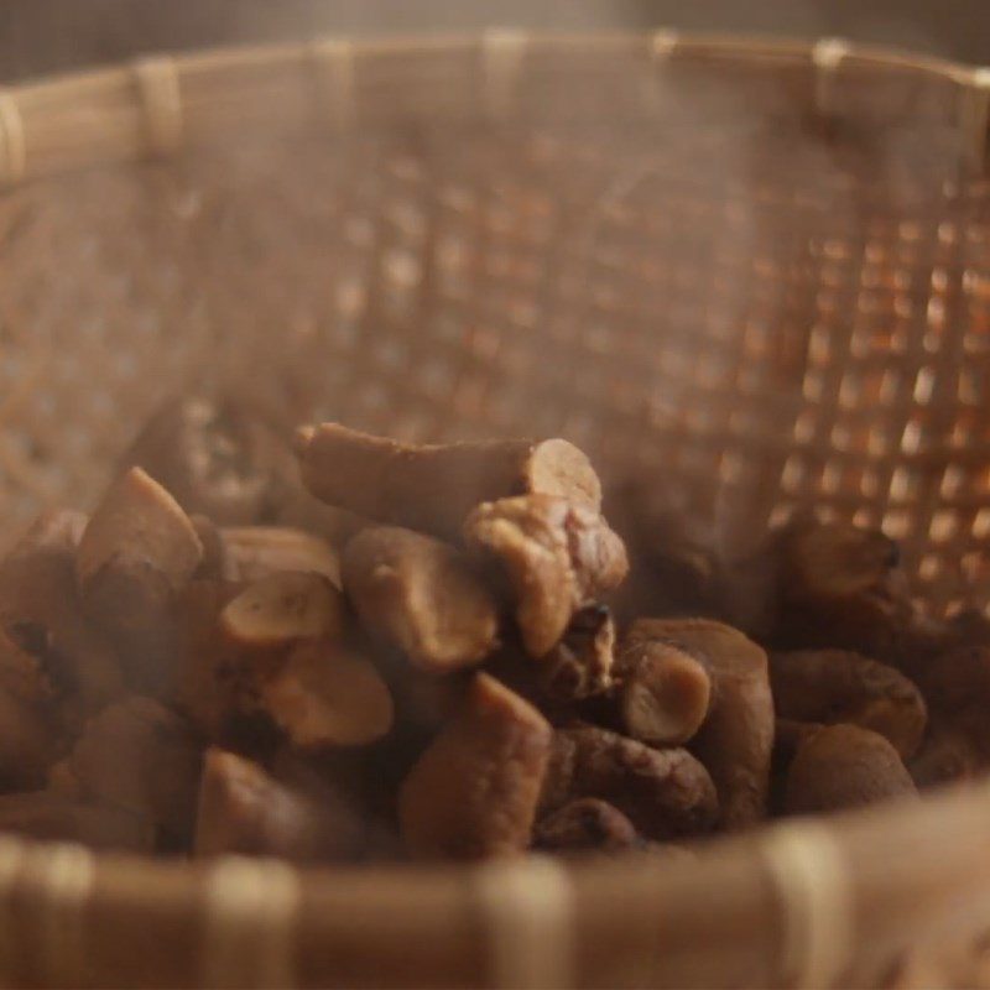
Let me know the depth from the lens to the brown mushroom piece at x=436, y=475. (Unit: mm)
462

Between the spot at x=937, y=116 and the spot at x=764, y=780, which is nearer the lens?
spot at x=764, y=780

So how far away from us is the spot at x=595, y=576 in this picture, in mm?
440

